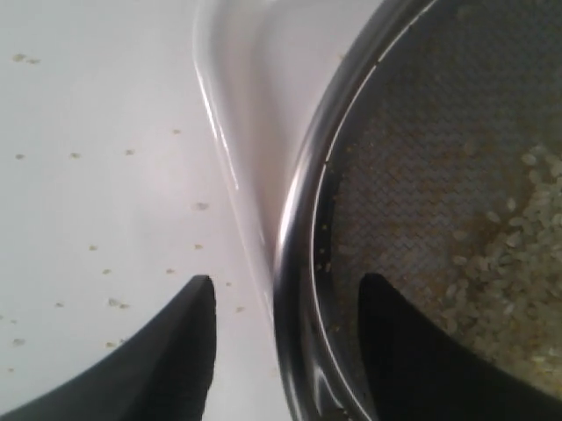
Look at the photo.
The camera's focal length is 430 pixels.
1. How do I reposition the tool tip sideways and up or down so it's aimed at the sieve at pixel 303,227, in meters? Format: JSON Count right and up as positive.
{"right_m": 0.006, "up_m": 0.014}
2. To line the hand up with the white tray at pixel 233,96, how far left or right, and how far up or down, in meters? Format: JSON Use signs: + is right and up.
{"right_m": -0.017, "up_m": 0.050}
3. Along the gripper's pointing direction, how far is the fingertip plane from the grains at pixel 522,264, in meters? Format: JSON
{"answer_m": 0.020}
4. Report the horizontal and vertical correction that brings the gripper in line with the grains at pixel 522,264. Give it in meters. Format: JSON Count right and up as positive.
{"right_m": 0.075, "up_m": 0.002}
